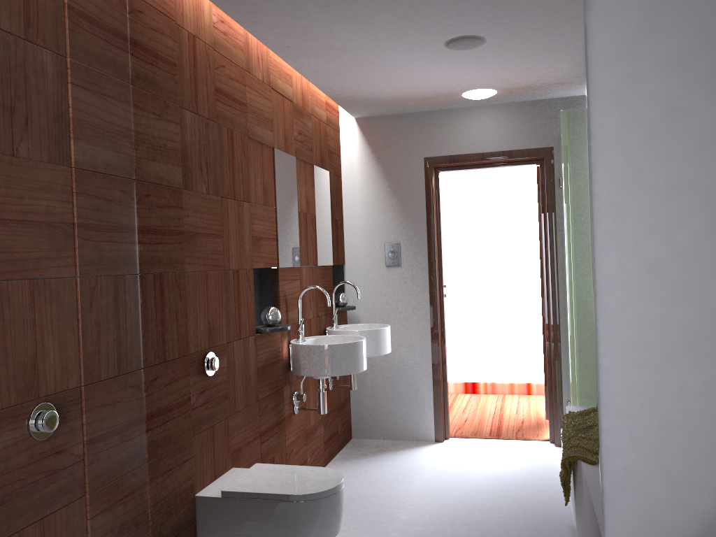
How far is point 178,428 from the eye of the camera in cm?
206

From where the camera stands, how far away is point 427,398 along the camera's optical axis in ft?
6.03

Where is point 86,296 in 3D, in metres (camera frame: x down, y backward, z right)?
(0.08, -1.83, -0.80)

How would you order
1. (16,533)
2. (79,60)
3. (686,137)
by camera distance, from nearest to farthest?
(16,533)
(686,137)
(79,60)

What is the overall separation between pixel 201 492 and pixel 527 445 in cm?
106

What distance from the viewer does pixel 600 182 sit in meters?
1.72

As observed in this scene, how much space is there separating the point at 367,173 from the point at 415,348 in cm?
54

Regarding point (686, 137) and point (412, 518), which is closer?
point (686, 137)

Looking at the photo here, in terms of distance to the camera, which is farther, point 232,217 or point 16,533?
point 232,217

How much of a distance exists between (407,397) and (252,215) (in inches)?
29.5

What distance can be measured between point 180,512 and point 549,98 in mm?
1742

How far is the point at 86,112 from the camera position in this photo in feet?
6.09

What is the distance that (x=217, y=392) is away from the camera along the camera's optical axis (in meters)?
2.02

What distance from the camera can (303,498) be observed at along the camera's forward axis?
1947mm

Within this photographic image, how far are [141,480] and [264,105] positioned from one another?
1.29 m

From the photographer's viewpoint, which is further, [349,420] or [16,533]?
[349,420]

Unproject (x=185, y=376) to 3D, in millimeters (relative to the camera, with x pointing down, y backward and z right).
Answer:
(357, -2047, -569)

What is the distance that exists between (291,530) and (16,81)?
1.52 metres

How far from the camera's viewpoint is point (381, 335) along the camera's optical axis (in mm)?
1872

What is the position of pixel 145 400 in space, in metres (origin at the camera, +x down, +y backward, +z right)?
(0.44, -2.09, -0.72)

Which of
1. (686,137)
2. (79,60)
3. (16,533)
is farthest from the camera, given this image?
(79,60)

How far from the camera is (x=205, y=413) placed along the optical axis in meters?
2.03

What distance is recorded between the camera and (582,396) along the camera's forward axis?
1.73 meters
